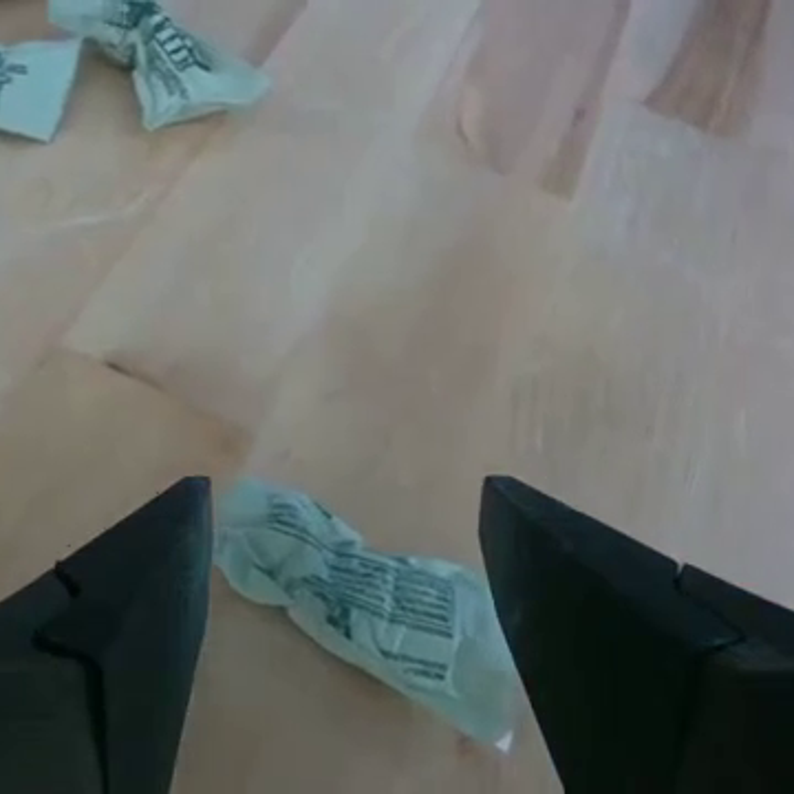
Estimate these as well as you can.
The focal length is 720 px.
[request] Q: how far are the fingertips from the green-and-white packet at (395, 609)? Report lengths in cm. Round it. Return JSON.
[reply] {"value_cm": 2}
